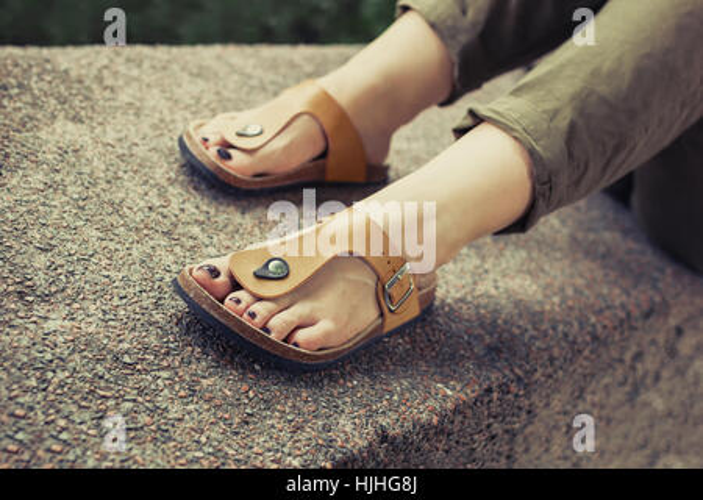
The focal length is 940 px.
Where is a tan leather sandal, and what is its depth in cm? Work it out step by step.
Location: (292, 277)
Edge pixels: (186, 302), (433, 289)
Span in pixels = sqrt((433 - 186)^2 + (302 - 289)^2) = 247 px
True span: about 20.7 cm
Depth = focal length * true span / span in pixels = 940 * 20.7 / 247 = 78.8 cm
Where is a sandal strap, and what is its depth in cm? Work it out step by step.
Location: (314, 260)
Edge pixels: (231, 255), (411, 275)
Span in pixels = sqrt((411 - 231)^2 + (275 - 255)^2) = 181 px
True span: about 15.3 cm
Depth = focal length * true span / span in pixels = 940 * 15.3 / 181 = 79.5 cm
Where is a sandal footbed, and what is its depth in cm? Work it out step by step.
Location: (271, 344)
Edge pixels: (177, 291), (411, 322)
Span in pixels = sqrt((411 - 177)^2 + (322 - 291)^2) = 236 px
True span: about 19.4 cm
Depth = focal length * true span / span in pixels = 940 * 19.4 / 236 = 77.3 cm
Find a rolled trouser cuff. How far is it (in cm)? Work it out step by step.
Location: (533, 144)
Edge pixels: (500, 97), (553, 210)
Span in pixels = sqrt((553 - 500)^2 + (210 - 97)^2) = 125 px
True span: about 10.5 cm
Depth = focal length * true span / span in pixels = 940 * 10.5 / 125 = 79.0 cm
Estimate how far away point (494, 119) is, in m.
0.808
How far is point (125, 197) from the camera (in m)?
0.918
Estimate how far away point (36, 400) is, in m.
0.718
